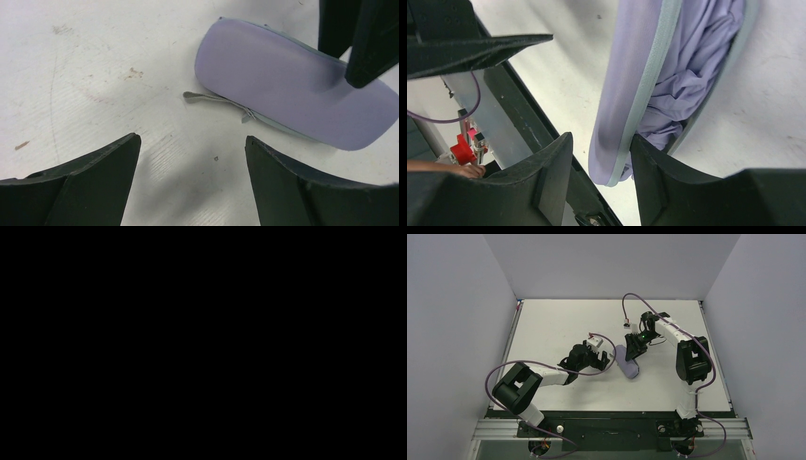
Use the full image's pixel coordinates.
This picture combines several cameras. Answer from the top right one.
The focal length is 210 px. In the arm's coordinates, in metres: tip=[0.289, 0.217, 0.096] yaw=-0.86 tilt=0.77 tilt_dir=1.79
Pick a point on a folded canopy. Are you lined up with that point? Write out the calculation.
Folded canopy: at (703, 61)
Going straight down, the gripper lands at: (600, 137)
Error right in the picture ≈ 0.039 m
Error up in the picture ≈ 0.048 m
Picture right, in the arm's axes = (cos(yaw), sin(yaw)) = (cos(-0.86), sin(-0.86)) = (0.652, -0.758)
Picture up, in the arm's axes = (-sin(yaw), cos(yaw)) = (0.758, 0.652)
Move = error right * picture right + error up * picture up = 0.039 * (0.652, -0.758) + 0.048 * (0.758, 0.652) = (0.062, 0.002) m
New position = tip + move = (0.289, 0.217) + (0.062, 0.002) = (0.351, 0.219) m
Distance to move = sqrt(0.062^2 + 0.002^2) = 0.062 m
Lined up (within 0.02 m)? 0.062 >= 0.02, so no
